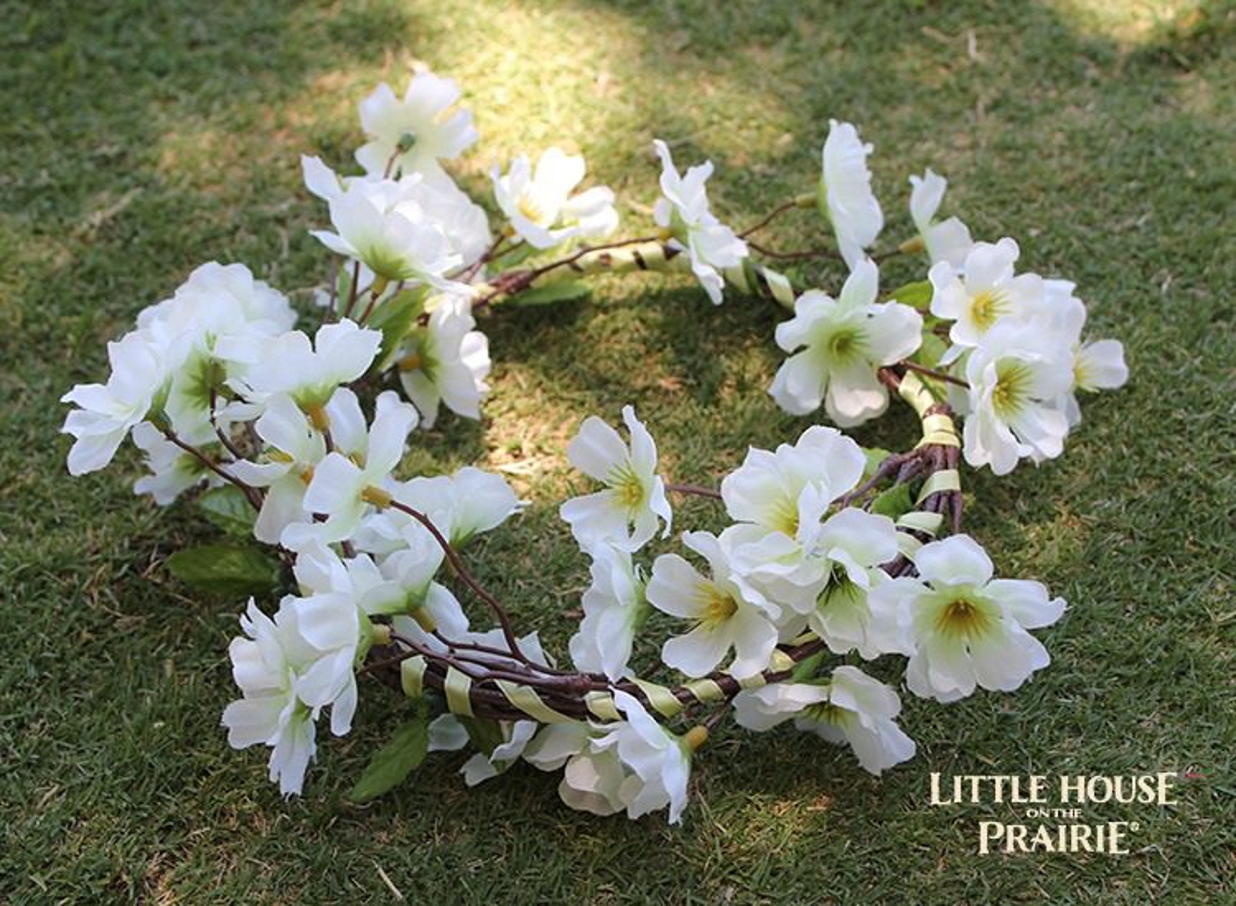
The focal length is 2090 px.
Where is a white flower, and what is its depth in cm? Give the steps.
Pixel: (271, 695)
Edge pixels: (251, 600), (285, 794)
Size in the image = √((285 − 251)² + (794 − 600)²) = 197 px
Real size ≈ 4.8 cm
Distance from the camera = focal length × real size / size in the image = 2090 × 4.8 / 197 = 50.9 cm
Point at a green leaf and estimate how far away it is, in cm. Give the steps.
Pixel: (226, 569)
Edge pixels: (168, 562), (277, 575)
Size in the image = √((277 − 168)² + (575 − 562)²) = 110 px
Real size ≈ 3.0 cm
Distance from the camera = focal length × real size / size in the image = 2090 × 3.0 / 110 = 57.0 cm
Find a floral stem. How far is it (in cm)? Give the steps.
Pixel: (467, 577)
Edge pixels: (394, 499), (528, 661)
Size in the image = √((528 − 394)² + (661 − 499)²) = 210 px
Real size ≈ 5.3 cm
Distance from the camera = focal length × real size / size in the image = 2090 × 5.3 / 210 = 52.7 cm
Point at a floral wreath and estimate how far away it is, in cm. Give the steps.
Pixel: (740, 583)
Edge pixels: (73, 452), (1053, 452)
Size in the image = 1053 − 73 = 980 px
Real size ≈ 25.3 cm
Distance from the camera = focal length × real size / size in the image = 2090 × 25.3 / 980 = 54.0 cm
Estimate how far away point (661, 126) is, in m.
0.736
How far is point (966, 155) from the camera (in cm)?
71.7
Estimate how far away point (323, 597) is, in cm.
49.4
